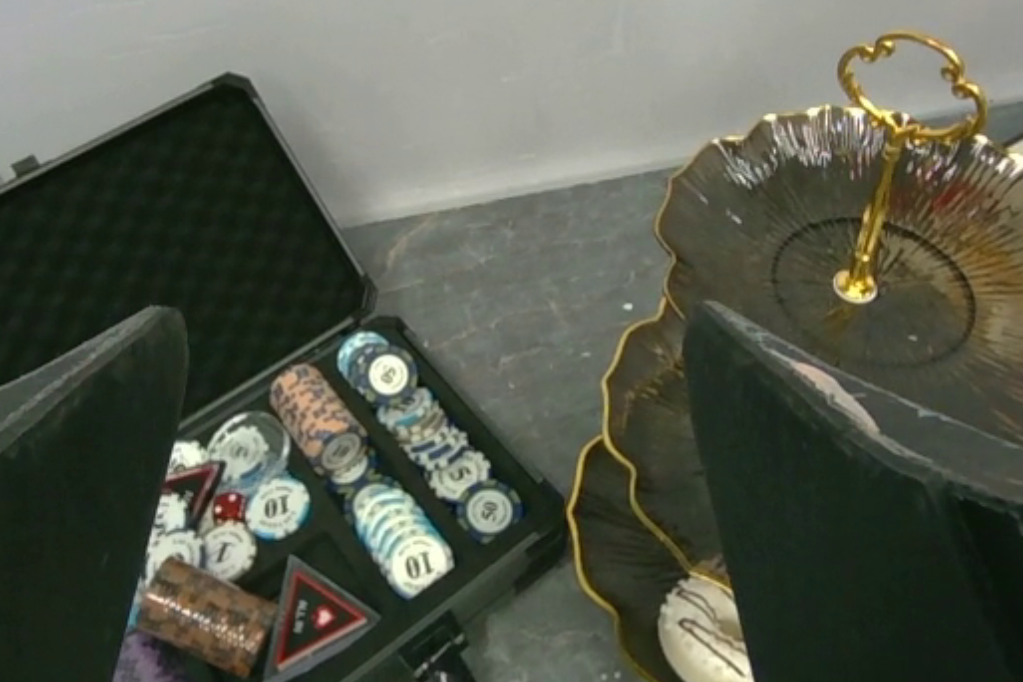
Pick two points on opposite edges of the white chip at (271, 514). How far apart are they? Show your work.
Real span ~ 3.8 cm
Endpoints: (255, 532), (301, 485)
Apparent span = sqrt((301 - 255)**2 + (532 - 485)**2) = 66 px
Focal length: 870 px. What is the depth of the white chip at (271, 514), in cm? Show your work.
Depth = focal length * real span / apparent span = 870 * 3.8 / 66 = 50.1 cm
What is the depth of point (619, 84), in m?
0.743
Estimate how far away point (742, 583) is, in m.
0.121
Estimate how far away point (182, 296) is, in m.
0.620
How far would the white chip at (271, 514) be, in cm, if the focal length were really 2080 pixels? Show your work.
Depth = focal length * real span / apparent span = 2080 * 3.8 / 66 = 119.8 cm
